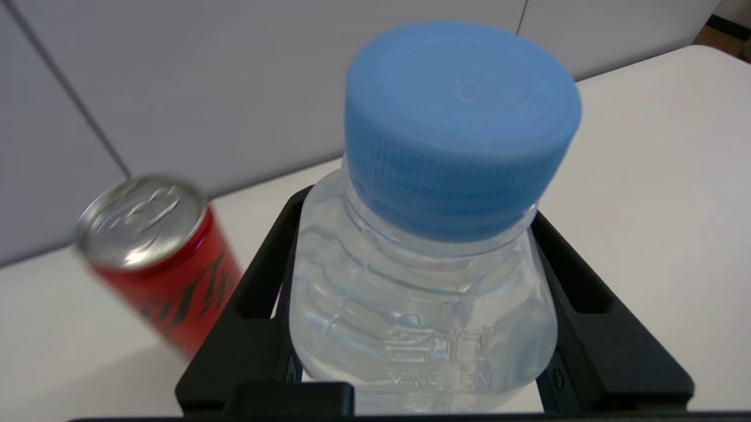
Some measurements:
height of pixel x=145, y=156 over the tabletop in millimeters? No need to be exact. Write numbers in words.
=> Sixty-nine millimetres.
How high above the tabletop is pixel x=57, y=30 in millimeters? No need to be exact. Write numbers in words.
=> One hundred seventy-three millimetres.
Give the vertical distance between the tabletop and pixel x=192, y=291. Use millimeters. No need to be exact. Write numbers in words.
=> One hundred twenty millimetres.
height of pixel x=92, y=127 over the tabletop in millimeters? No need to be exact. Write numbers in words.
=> One hundred six millimetres.
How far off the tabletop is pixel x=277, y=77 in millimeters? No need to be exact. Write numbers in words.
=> One hundred ten millimetres.
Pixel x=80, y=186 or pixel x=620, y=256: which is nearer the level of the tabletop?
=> Pixel x=620, y=256.
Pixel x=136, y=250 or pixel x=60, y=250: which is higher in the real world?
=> Pixel x=136, y=250.
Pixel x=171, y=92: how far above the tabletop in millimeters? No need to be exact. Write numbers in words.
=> One hundred nineteen millimetres.
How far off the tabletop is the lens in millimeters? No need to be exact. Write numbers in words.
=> Two hundred eighty-one millimetres.
